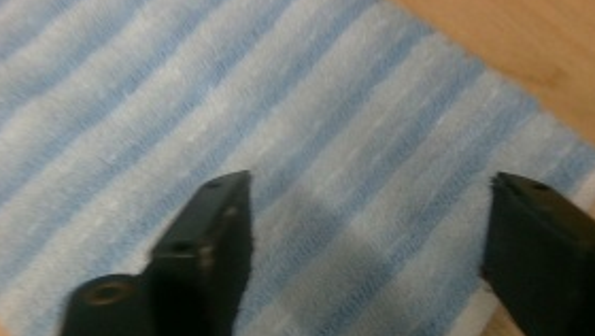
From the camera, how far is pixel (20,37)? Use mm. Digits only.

153

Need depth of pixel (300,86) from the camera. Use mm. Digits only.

137

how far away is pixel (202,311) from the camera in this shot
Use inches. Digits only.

2.7

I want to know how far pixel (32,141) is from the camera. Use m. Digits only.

0.139

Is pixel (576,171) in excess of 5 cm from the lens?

Yep.

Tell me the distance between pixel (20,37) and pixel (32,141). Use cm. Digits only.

3.8

